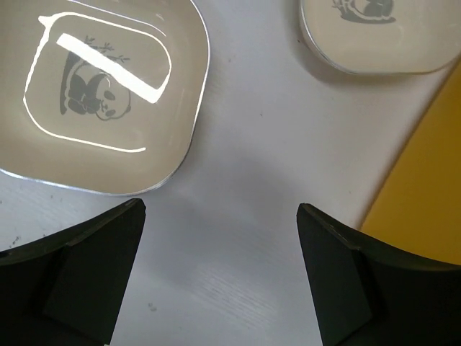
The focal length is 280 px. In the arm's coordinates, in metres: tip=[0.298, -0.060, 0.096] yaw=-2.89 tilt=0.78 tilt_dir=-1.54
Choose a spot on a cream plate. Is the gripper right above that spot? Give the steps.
Cream plate: pixel (103, 77)
Where the gripper would land: (201, 183)
Gap right in the image ≈ -0.071 m
Gap up in the image ≈ 0.079 m
Image right, in the arm's axes = (cos(yaw), sin(yaw)) = (cos(-2.89), sin(-2.89)) = (-0.969, -0.249)
Image up, in the arm's axes = (-sin(yaw), cos(yaw)) = (0.249, -0.969)
Move = gap right × image right + gap up × image up = -0.071 × (-0.969, -0.249) + 0.079 × (0.249, -0.969) = (0.088, -0.059) m
Goal = tip + move = (0.298, -0.060) + (0.088, -0.059) = (0.386, -0.119) m
Length of the move = √(0.088² + (-0.059)²) = 0.106 m
Lined up (within 0.02 m)? 0.106 ≥ 0.02, so no
